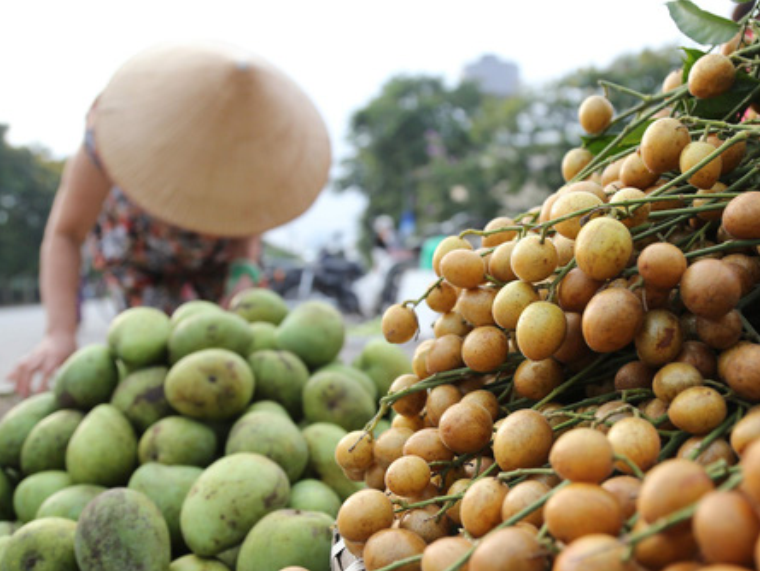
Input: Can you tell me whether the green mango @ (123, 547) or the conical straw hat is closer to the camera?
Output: That would be the green mango.
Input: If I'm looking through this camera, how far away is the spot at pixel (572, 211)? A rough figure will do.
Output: That's 63 cm.
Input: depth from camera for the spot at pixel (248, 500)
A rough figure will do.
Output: About 83 cm from the camera.
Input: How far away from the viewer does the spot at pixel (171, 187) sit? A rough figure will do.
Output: Roughly 126 cm from the viewpoint.
